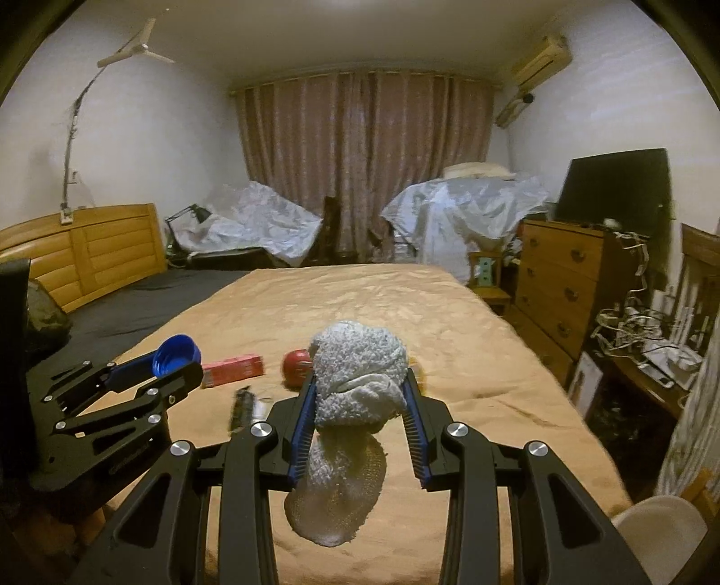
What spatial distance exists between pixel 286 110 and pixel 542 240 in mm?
2477

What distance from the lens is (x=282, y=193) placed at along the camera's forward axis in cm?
243.3

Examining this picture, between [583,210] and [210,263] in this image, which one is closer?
[583,210]

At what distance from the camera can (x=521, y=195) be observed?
5.734 feet

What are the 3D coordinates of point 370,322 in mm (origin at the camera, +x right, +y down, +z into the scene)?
(27, 50, 753)

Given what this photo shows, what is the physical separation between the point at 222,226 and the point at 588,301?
2.320m

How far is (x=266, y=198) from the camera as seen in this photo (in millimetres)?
2206

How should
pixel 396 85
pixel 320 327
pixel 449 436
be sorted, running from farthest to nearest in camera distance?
pixel 396 85 → pixel 320 327 → pixel 449 436

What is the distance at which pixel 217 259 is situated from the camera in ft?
5.230

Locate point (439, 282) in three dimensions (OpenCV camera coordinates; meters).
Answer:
(0.324, -0.087, 1.094)

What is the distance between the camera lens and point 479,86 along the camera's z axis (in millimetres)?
2038

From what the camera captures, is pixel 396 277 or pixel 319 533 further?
pixel 396 277

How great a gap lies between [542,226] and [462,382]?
1.327 meters

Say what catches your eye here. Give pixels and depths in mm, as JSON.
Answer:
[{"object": "fuzzy grey-white sock", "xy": [356, 373], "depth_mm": 106}]

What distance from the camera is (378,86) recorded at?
206.5cm

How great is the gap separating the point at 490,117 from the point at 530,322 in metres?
2.228

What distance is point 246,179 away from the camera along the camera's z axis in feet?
7.760

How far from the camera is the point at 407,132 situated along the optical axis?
223.9 cm
